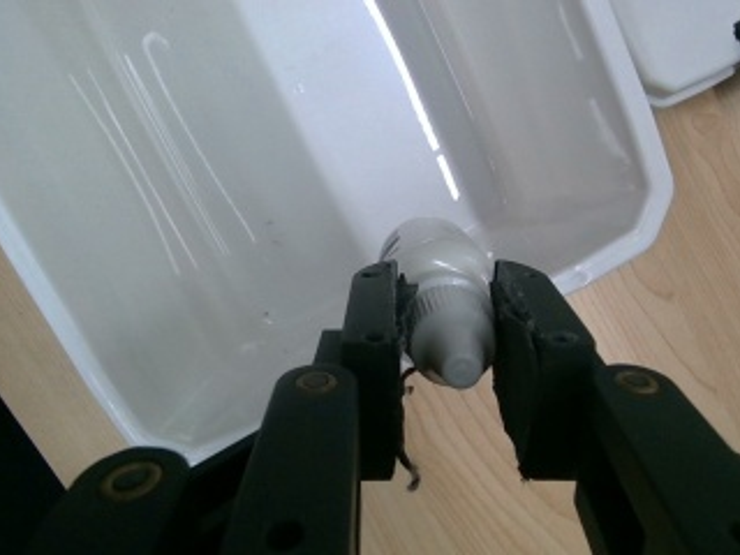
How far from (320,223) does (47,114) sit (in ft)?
0.399

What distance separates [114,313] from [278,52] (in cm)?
15.5

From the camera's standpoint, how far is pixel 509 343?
88 mm

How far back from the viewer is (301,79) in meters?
0.255

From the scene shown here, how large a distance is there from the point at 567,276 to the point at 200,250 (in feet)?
0.626

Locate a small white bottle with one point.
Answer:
[442, 304]

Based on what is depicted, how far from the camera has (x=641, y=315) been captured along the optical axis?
0.892ft

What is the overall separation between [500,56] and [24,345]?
28.8 centimetres

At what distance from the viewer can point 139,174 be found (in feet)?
0.857

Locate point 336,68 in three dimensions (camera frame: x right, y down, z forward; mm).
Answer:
(-16, -105, 254)

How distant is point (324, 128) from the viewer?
10.16 inches

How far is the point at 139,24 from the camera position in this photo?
0.827 feet

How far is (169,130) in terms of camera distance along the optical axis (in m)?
0.259

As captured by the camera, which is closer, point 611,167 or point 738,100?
point 611,167

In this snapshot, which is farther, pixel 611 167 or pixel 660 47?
pixel 660 47

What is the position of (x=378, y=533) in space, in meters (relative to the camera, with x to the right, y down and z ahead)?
(0.005, 0.148, 0.290)

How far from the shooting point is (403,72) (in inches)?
10.01

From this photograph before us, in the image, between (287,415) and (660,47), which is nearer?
(287,415)
